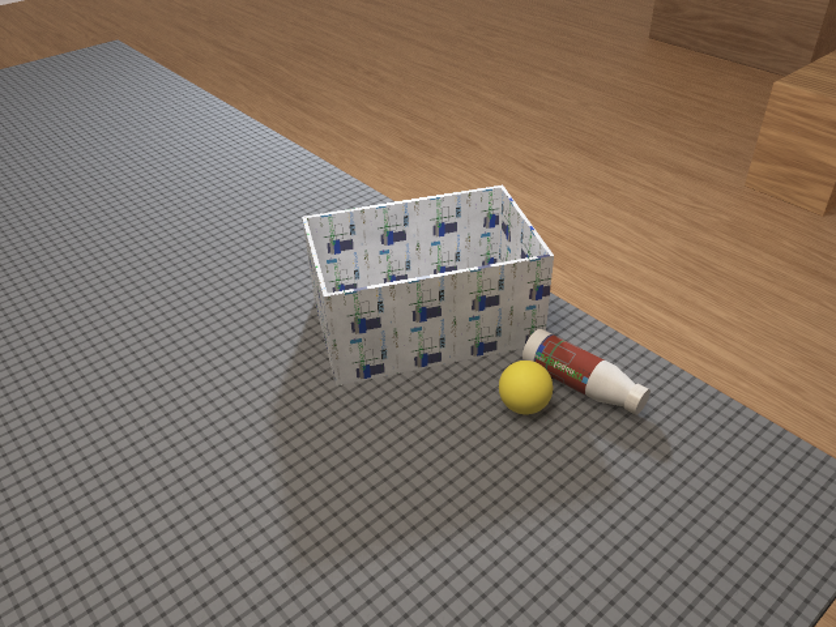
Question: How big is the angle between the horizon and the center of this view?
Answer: About 39 deg

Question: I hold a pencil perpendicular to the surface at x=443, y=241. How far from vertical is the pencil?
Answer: About 90 deg

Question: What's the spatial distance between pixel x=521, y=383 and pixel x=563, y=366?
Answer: About 0.068 m

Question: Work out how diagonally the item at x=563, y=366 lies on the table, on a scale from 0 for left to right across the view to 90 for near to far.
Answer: About 42 deg

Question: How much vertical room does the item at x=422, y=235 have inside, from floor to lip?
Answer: About 0.122 m

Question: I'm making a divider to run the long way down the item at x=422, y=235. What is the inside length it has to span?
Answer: About 0.241 m

